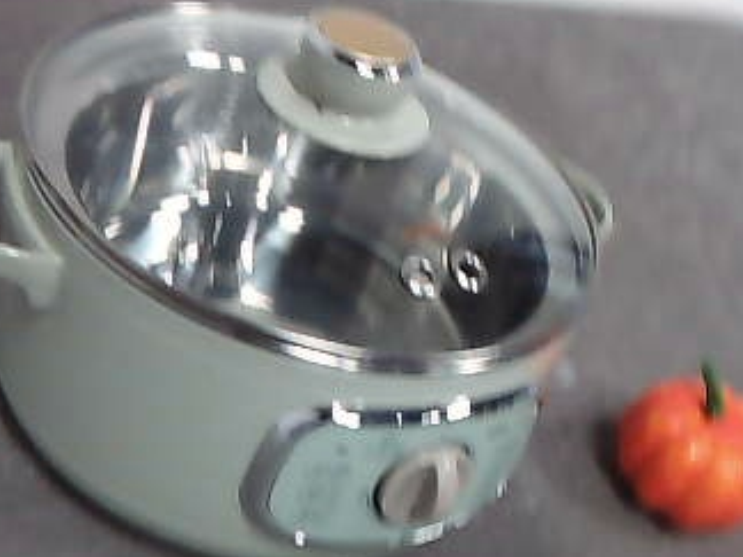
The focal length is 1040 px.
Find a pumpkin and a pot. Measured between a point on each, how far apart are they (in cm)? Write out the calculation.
Pumpkin: pixel (705, 457), depth: about 50.7 cm
Pot: pixel (170, 411), depth: about 37.0 cm
Gap across the image: about 23.8 cm
Depth gap = 50.7 - 37.0 = 13.7 cm
Total distance = sqrt(gap across the image^2 + depth gap^2) = sqrt(23.8^2 + 13.7^2) = 27.5 cm
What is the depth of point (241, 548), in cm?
40.8
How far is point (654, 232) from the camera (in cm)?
76.0
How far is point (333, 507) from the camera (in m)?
0.386
